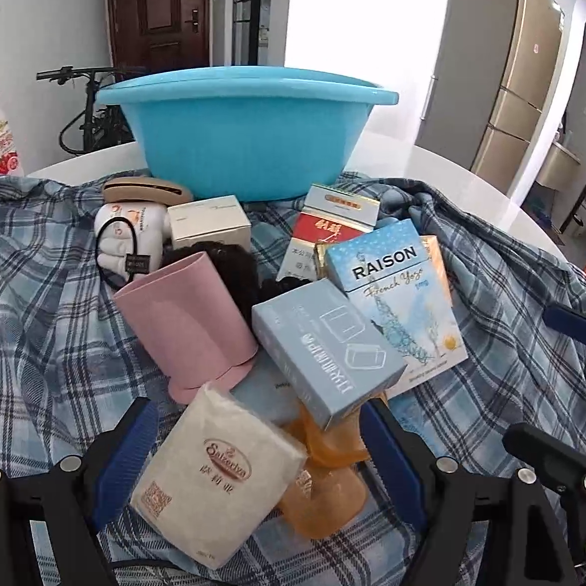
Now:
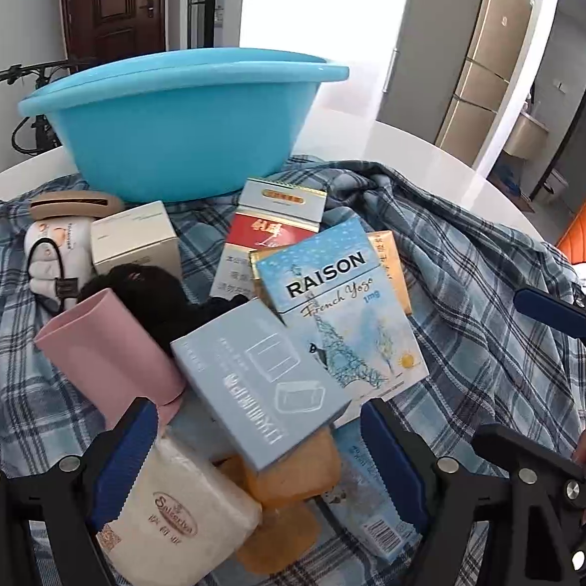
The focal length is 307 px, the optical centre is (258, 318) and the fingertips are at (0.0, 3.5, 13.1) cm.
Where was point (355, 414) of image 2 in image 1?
[404, 387]
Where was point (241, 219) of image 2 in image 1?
[306, 218]
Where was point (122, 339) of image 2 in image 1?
[210, 297]
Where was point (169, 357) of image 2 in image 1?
[247, 321]
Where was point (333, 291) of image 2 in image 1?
[390, 277]
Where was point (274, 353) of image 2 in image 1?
[344, 320]
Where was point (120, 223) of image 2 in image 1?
[196, 210]
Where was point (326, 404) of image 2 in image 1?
[387, 365]
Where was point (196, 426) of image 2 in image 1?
[260, 389]
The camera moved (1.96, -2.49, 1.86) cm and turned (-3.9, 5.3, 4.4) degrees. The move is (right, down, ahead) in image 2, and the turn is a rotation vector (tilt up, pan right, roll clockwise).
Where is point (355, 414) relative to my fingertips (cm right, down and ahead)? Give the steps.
Match in image 1: (404, 387)
Lens distortion: noticeable, but triangulation still works here
Without the rotation = (404, 387) rotated by (3.9, -5.3, -4.4) degrees = (373, 353)
Parallax in y = 353 - 414 = -61 px
Pixels from centre = 353 - 318 = 35 px
Depth = (focal length * move down - pixels from centre * move ahead) / parallax = (307 * (-2.49) - 35 * 1.86) / (-61) = (-764.43 - 65.1) / (-61) = -829.53 / (-61) = 13.6 cm
Right of the camera ≈ 4.6 cm
Down from the camera ≈ 4.5 cm
From the fingertips = (right, down, depth) - fingertips = (4.6, 4.5, 13.6) - (0.0, 3.5, 13.1) = (4.6, 1.0, 0.5) cm
Between the fingers? maybe
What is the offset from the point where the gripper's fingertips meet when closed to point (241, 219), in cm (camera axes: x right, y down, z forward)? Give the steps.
Match in image 1: (306, 218)
Lens distortion: too large to triangulate
Depth ≈ 18.8 cm
Right of the camera ≈ -1.1 cm
Down from the camera ≈ -6.3 cm
From the fingertips = (right, down, depth) - fingertips = (-1.1, -6.3, 18.8) - (0.0, 3.5, 13.1) = (-1.1, -9.8, 5.7) cm
Between the fingers? no
